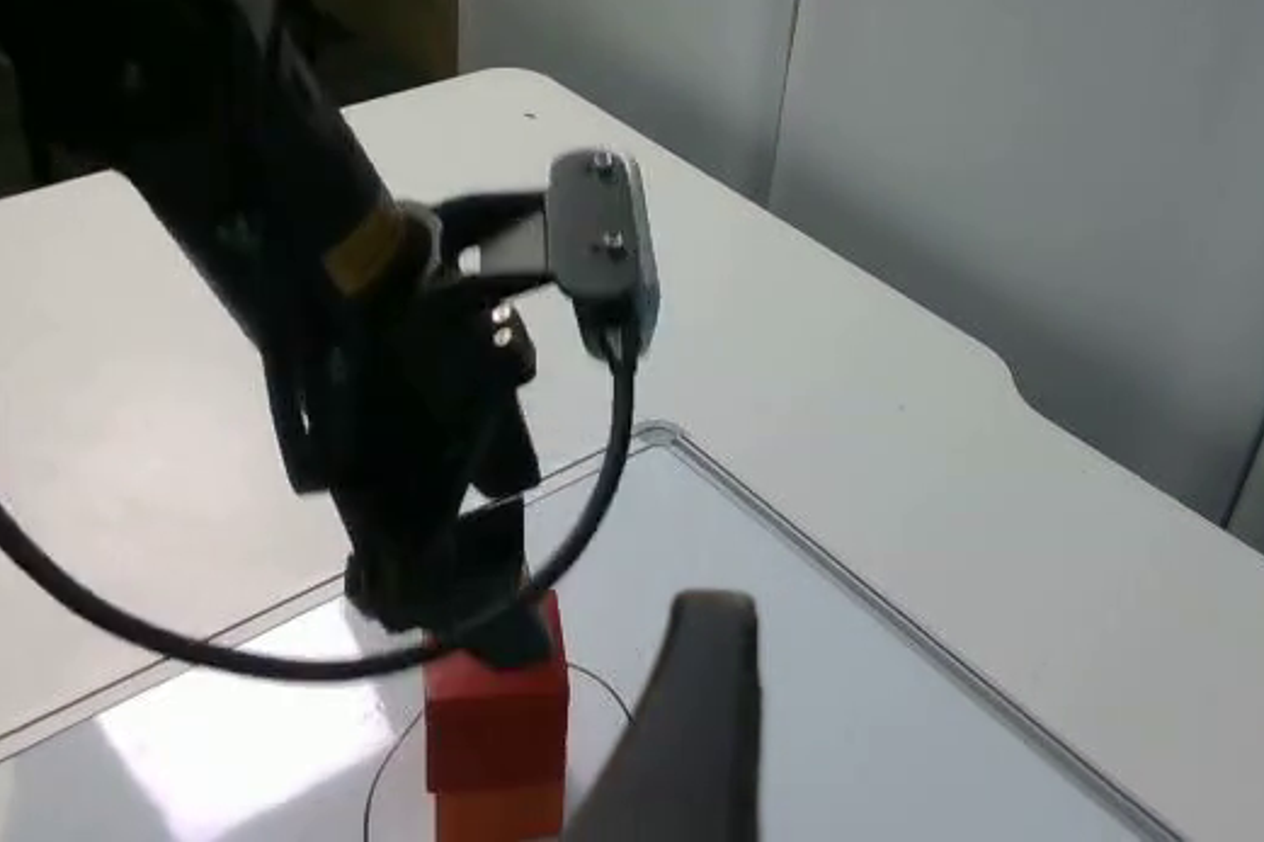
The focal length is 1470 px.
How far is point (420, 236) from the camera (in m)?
0.407
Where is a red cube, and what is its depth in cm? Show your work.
Location: (498, 700)
Endpoints: (426, 696), (569, 690)
Size in the image = sqrt((569 - 426)**2 + (696 - 690)**2) = 143 px
Real size ~ 4.8 cm
Depth = focal length * real size / size in the image = 1470 * 4.8 / 143 = 49.3 cm
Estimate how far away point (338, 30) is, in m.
2.127
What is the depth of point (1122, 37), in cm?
82.1
